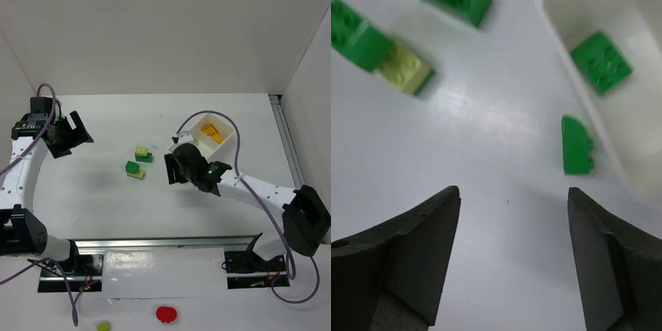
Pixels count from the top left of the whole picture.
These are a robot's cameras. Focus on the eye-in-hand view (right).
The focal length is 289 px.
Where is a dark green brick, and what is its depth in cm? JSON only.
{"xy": [601, 61], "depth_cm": 21.7}
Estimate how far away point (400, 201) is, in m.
0.278
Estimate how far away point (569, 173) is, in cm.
22.9
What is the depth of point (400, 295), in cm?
8.1
